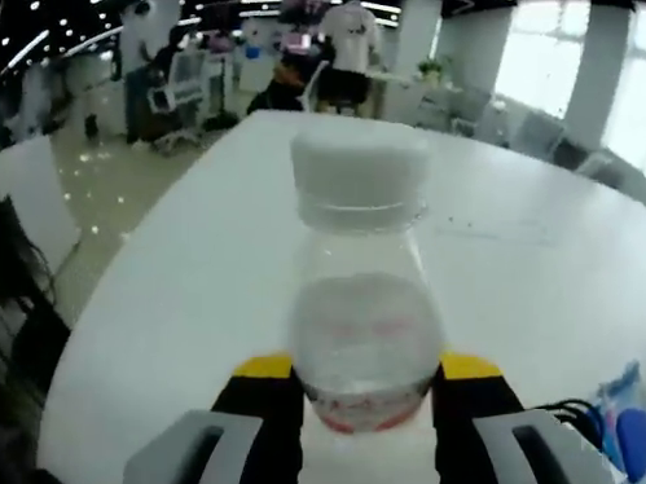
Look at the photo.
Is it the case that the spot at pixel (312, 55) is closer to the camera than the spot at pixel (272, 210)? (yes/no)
no
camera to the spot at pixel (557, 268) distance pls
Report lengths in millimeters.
about 326 mm
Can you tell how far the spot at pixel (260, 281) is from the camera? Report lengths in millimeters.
about 286 mm
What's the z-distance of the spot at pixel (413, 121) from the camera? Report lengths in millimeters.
about 2735 mm
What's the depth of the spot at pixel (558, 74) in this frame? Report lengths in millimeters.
about 1879 mm
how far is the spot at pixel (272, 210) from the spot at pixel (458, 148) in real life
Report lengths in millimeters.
about 647 mm
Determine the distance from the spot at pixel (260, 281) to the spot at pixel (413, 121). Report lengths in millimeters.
about 3007 mm
